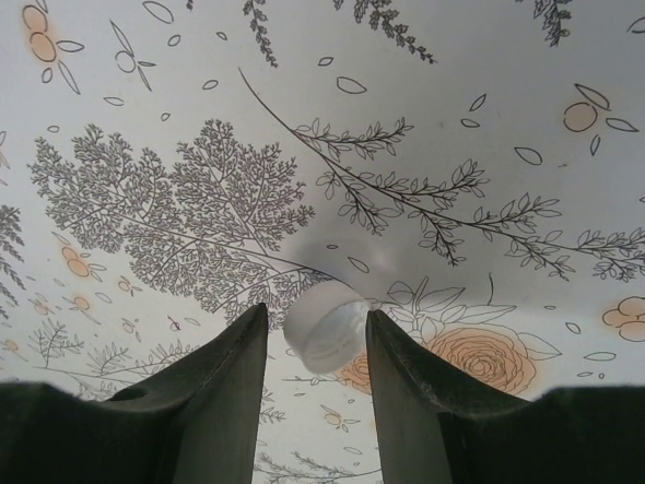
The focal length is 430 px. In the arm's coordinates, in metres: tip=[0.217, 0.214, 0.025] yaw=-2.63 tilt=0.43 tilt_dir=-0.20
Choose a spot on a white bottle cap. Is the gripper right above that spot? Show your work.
White bottle cap: pixel (326, 328)
Going straight down, the gripper lands at: (316, 315)
Offset right in the image ≈ 0.004 m
Offset up in the image ≈ -0.005 m
Image right, in the arm's axes = (cos(yaw), sin(yaw)) = (cos(-2.63), sin(-2.63)) = (-0.872, -0.490)
Image up, in the arm's axes = (-sin(yaw), cos(yaw)) = (0.490, -0.872)
Move = offset right × image right + offset up × image up = 0.004 × (-0.872, -0.490) + (-0.005) × (0.490, -0.872) = (-0.006, 0.002) m
Goal = tip + move = (0.217, 0.214) + (-0.006, 0.002) = (0.211, 0.216) m
Length of the move = √((-0.006)² + 0.002²) = 0.006 m
Lined up (within 0.02 m)? 0.006 < 0.02, so yes
